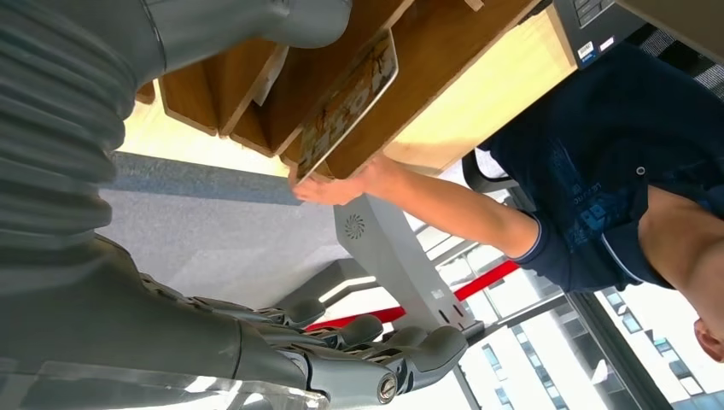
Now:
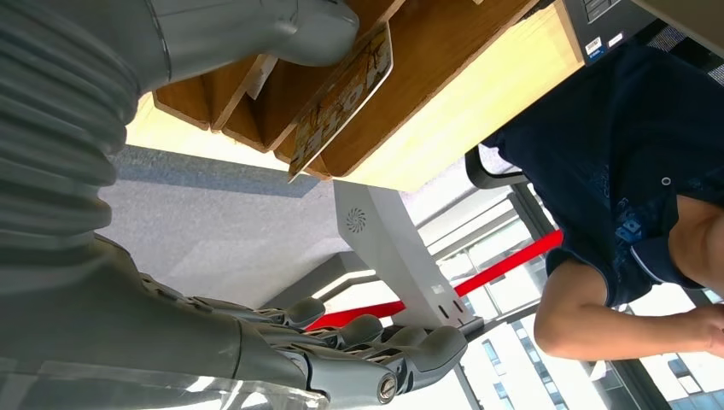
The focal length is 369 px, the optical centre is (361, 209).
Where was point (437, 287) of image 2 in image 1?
[437, 292]
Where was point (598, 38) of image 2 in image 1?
[589, 43]
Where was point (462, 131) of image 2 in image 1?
[461, 135]
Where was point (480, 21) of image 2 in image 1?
[478, 27]
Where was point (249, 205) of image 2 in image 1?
[247, 213]
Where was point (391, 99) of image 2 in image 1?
[394, 103]
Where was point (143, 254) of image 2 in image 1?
[142, 263]
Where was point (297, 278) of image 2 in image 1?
[296, 286]
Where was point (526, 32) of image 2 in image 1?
[521, 37]
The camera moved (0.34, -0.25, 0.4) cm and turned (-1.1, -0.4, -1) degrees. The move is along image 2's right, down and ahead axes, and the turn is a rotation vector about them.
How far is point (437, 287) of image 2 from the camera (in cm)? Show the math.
Same point in image 1: (437, 292)
Lens distortion: small
Corrected for the turn = (437, 292) rotated by (1.1, 0.4, 1) degrees = (438, 286)
Parallax in x = 438 - 437 = 1 px, too small to triangulate
Estimated depth ≈ 121.9 cm
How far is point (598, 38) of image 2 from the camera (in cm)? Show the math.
Same point in image 1: (589, 43)
Lens distortion: small
Corrected for the turn = (589, 43) rotated by (1.1, 0.4, 1) degrees = (598, 38)
Parallax in x = 598 - 598 = 0 px, too small to triangulate
Estimated depth ≈ 40.3 cm
